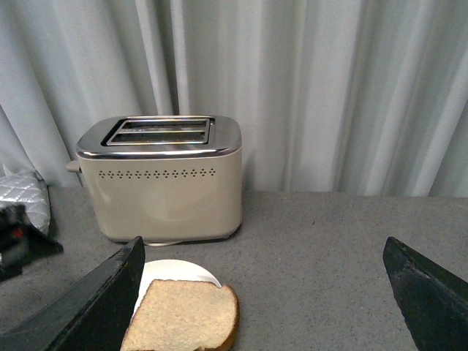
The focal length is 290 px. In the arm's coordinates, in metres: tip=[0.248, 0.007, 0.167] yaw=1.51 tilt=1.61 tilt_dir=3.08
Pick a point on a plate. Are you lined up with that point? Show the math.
Plate: at (174, 270)
Where the gripper would land if lowered straight down: below the image
Gap right in the image ≈ -0.107 m
Gap up in the image ≈ 0.247 m
Image right, in the arm's axes = (cos(yaw), sin(yaw)) = (cos(1.51), sin(1.51)) = (0.061, 0.998)
Image up, in the arm's axes = (-sin(yaw), cos(yaw)) = (-0.998, 0.061)
Move = gap right × image right + gap up × image up = -0.107 × (0.061, 0.998) + 0.247 × (-0.998, 0.061) = (-0.253, -0.092) m
New position = tip + move = (0.248, 0.007) + (-0.253, -0.092) = (-0.005, -0.085) m
Distance to move = √((-0.253)² + (-0.092)²) = 0.269 m
Lined up (within 0.02 m)? 0.269 ≥ 0.02, so no
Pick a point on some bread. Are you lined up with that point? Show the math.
Bread: at (183, 314)
Where the gripper would land if lowered straight down: below the image
Gap right in the image ≈ -0.080 m
Gap up in the image ≈ 0.166 m
Image right, in the arm's axes = (cos(yaw), sin(yaw)) = (cos(1.51), sin(1.51)) = (0.061, 0.998)
Image up, in the arm's axes = (-sin(yaw), cos(yaw)) = (-0.998, 0.061)
Move = gap right × image right + gap up × image up = -0.080 × (0.061, 0.998) + 0.166 × (-0.998, 0.061) = (-0.171, -0.070) m
New position = tip + move = (0.248, 0.007) + (-0.171, -0.070) = (0.077, -0.063) m
Distance to move = √((-0.171)² + (-0.070)²) = 0.185 m
Lined up (within 0.02 m)? 0.185 ≥ 0.02, so no
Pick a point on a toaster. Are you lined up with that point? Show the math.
Toaster: at (163, 175)
Where the gripper would land if lowered straight down: below the image
Gap right in the image ≈ -0.114 m
Gap up in the image ≈ 0.296 m
Image right, in the arm's axes = (cos(yaw), sin(yaw)) = (cos(1.51), sin(1.51)) = (0.061, 0.998)
Image up, in the arm's axes = (-sin(yaw), cos(yaw)) = (-0.998, 0.061)
Move = gap right × image right + gap up × image up = -0.114 × (0.061, 0.998) + 0.296 × (-0.998, 0.061) = (-0.302, -0.096) m
New position = tip + move = (0.248, 0.007) + (-0.302, -0.096) = (-0.054, -0.089) m
Distance to move = √((-0.302)² + (-0.096)²) = 0.317 m
Lined up (within 0.02 m)? 0.317 ≥ 0.02, so no
